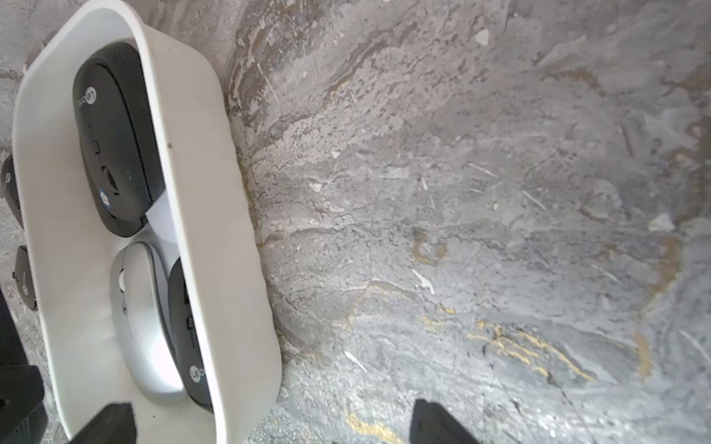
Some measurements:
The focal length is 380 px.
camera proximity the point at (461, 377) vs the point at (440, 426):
the point at (440, 426)
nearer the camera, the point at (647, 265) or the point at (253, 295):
the point at (647, 265)
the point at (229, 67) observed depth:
21.5 cm
